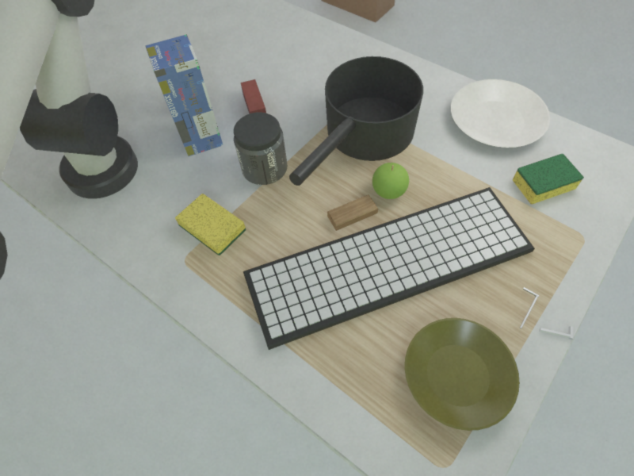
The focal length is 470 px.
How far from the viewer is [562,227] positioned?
75.2cm

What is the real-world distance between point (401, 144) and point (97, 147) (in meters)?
0.506

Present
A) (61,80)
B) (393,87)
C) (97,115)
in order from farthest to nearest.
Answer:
(393,87)
(97,115)
(61,80)

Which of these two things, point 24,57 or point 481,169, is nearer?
point 24,57

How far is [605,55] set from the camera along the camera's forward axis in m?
2.061

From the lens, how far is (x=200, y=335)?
0.679m

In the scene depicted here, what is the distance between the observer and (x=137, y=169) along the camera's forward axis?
0.854 metres

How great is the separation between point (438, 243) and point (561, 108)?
5.010ft

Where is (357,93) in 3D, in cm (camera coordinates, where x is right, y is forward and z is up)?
(7.8, 91.0, 28.3)

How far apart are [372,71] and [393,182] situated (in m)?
0.254

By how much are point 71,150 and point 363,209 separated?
1.552ft

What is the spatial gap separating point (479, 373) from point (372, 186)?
13.72 inches

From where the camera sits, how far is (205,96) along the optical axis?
0.773 m

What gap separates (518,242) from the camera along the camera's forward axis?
721 millimetres

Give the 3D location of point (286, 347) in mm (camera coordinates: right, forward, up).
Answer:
(-44, 665, -156)

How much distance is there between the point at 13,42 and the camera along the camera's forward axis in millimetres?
582

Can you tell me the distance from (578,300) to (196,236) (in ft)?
1.941

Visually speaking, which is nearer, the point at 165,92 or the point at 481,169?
the point at 165,92

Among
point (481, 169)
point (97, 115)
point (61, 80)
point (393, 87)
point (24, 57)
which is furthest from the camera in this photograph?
point (393, 87)

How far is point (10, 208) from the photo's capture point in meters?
1.744

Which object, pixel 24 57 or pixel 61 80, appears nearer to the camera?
pixel 24 57

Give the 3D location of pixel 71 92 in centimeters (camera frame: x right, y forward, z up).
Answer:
(-36.9, 70.1, 21.9)

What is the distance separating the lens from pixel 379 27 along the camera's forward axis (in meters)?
2.234
